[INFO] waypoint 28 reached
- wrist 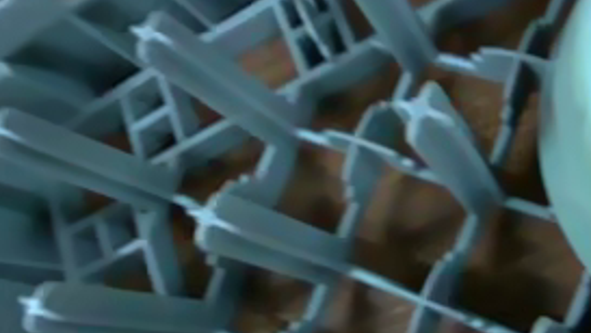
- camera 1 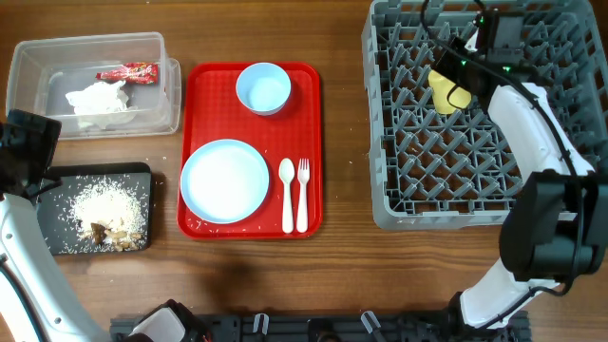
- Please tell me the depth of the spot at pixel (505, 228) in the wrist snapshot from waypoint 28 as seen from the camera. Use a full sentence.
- From the lens, the spot at pixel (505, 228) in the wrist snapshot from waypoint 28 is about 21.8 cm away.
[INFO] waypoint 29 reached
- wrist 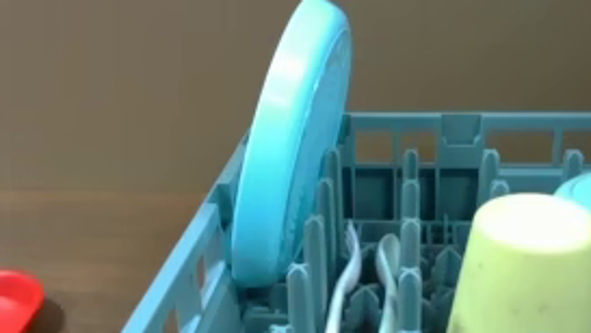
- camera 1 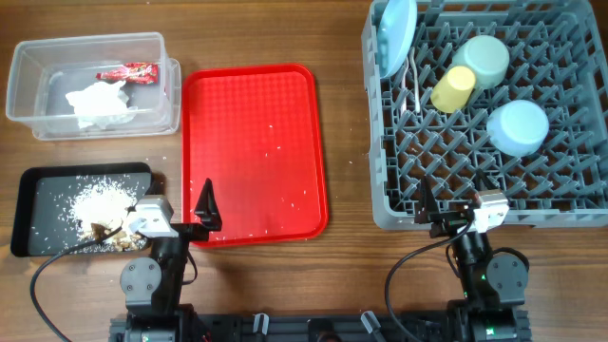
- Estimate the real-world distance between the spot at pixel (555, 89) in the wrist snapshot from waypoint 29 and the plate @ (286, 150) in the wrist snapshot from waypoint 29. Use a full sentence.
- The distance of the spot at pixel (555, 89) in the wrist snapshot from waypoint 29 from the plate @ (286, 150) in the wrist snapshot from waypoint 29 is about 32.4 cm.
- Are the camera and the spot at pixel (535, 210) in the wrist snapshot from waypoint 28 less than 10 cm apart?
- No
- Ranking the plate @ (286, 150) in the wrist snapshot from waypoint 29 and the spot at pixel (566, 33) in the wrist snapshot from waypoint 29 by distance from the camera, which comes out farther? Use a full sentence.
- Ranking the plate @ (286, 150) in the wrist snapshot from waypoint 29 and the spot at pixel (566, 33) in the wrist snapshot from waypoint 29 by depth, the farther comes out as the spot at pixel (566, 33) in the wrist snapshot from waypoint 29.
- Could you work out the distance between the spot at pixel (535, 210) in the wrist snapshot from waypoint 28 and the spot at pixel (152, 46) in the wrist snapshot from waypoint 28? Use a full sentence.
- The estimated distance from the spot at pixel (152, 46) in the wrist snapshot from waypoint 28 to the spot at pixel (535, 210) in the wrist snapshot from waypoint 28 is 11.8 cm.
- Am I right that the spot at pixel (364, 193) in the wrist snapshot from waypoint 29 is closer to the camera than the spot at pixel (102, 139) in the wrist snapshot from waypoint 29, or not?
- Yes
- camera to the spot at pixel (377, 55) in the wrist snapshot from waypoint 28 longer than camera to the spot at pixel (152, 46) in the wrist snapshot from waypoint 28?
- Yes
